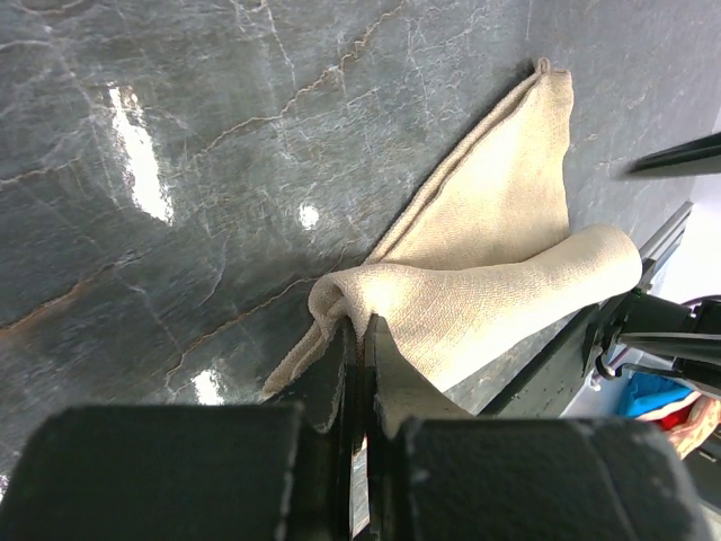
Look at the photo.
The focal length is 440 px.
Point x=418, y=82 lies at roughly 5.9 inches from the camera.
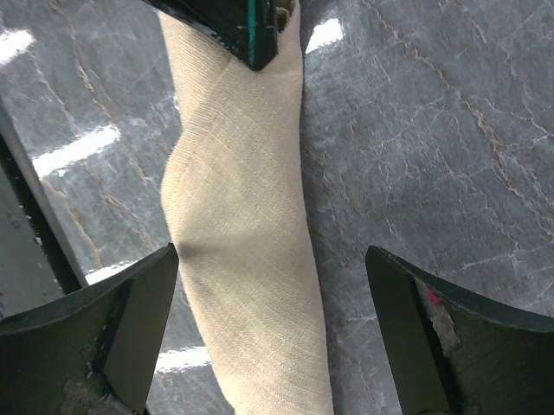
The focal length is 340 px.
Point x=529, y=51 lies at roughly 5.2 inches from the camera.
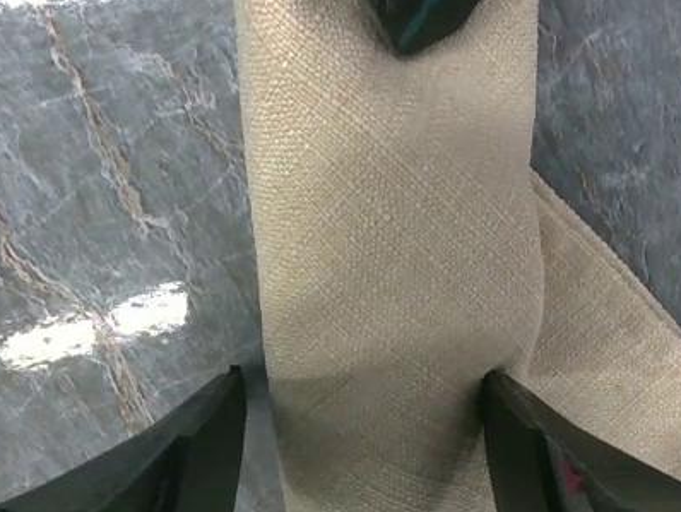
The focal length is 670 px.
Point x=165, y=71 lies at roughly 5.4 inches from the camera.
